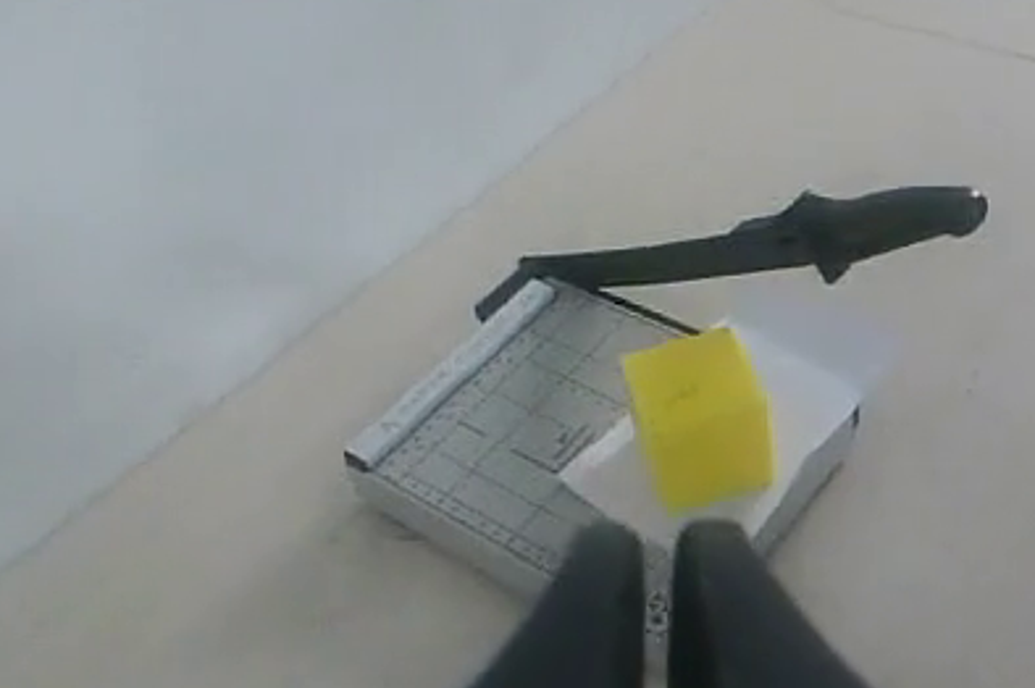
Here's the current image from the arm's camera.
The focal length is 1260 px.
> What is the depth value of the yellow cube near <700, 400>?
62.6 cm
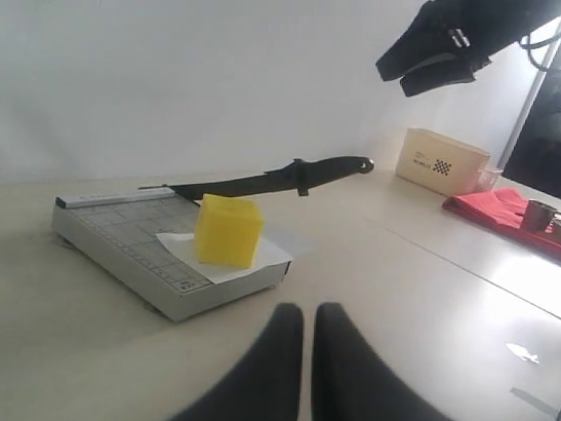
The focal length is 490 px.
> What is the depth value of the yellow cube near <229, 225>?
54.5 cm
